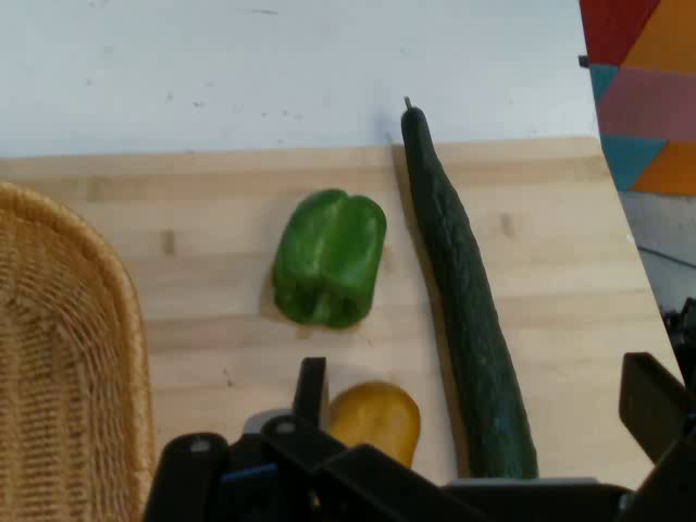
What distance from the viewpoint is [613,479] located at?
414 mm

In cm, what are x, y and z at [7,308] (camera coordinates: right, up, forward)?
(-22.2, -3.1, 43.1)

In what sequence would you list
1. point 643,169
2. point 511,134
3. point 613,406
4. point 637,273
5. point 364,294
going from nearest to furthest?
point 364,294
point 613,406
point 637,273
point 511,134
point 643,169

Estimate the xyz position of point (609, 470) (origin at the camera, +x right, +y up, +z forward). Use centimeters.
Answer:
(16.3, -13.2, 41.6)

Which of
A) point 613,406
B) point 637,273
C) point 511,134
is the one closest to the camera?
point 613,406

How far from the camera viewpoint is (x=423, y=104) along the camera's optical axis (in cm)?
57.1

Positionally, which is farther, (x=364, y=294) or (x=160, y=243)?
(x=160, y=243)

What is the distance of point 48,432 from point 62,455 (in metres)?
0.018

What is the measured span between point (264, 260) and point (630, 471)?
27.6 centimetres

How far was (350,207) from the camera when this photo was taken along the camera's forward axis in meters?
0.423

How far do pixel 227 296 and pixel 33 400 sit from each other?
134mm

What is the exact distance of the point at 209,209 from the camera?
486 mm

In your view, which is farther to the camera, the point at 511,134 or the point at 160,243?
the point at 511,134

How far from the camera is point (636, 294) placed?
1.561 ft

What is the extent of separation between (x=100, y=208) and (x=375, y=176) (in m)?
0.205

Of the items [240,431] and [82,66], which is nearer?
[240,431]

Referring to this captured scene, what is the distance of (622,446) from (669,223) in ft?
3.200

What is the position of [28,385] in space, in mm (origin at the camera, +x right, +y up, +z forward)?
(-196, -77, 408)

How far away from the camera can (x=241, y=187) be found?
49.7cm

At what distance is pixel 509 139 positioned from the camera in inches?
21.21

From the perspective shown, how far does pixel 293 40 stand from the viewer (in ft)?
1.957

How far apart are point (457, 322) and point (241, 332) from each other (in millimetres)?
143

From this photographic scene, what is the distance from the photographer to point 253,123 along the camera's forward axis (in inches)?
21.53
